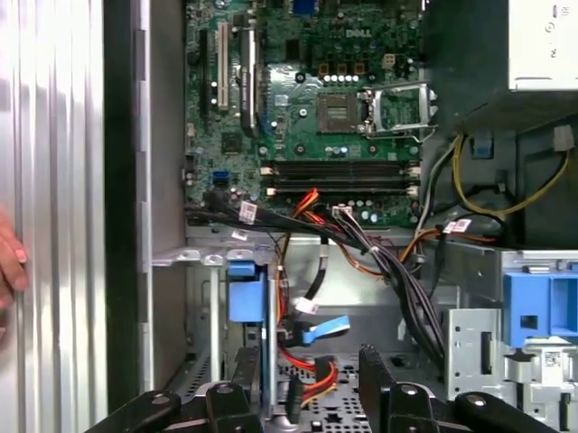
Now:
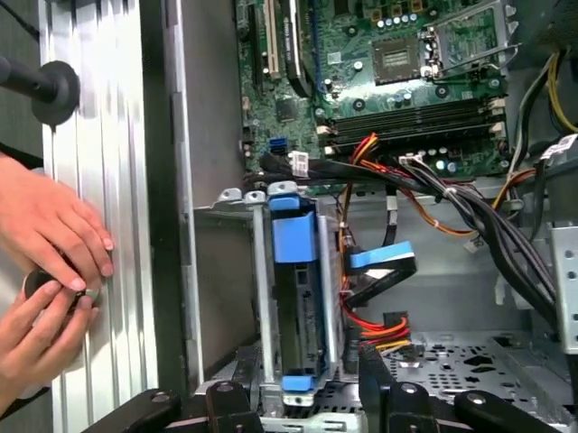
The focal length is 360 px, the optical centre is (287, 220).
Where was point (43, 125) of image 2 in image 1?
out of view
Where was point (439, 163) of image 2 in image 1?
[364, 213]
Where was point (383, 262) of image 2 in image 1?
[326, 334]
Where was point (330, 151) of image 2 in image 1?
[272, 192]
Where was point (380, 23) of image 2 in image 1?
[326, 78]
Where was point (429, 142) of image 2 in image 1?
[358, 194]
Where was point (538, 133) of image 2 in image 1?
[441, 195]
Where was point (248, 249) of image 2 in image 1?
[183, 274]
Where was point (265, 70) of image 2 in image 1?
[213, 100]
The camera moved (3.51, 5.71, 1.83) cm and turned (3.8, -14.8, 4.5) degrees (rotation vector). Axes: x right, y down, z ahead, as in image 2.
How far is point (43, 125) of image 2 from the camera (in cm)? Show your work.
Match in image 1: out of view, so can't triangulate
Estimated depth ≈ 46.4 cm
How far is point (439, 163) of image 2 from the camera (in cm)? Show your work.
Match in image 1: (364, 213)
Lens distortion: small
Without the rotation = (364, 213) rotated by (-3.8, 14.8, -4.5) degrees = (469, 227)
Disparity in y = 227 - 163 = 64 px
Pixels from centre = 227 - 220 = 7 px
Depth = (focal length · move down - pixels from centre · move ahead) / disparity = (360 · 5.71 - 7 · 1.83) / 64 = (2055.6 - 12.81) / 64 = 2042.79 / 64 = 31.9 cm
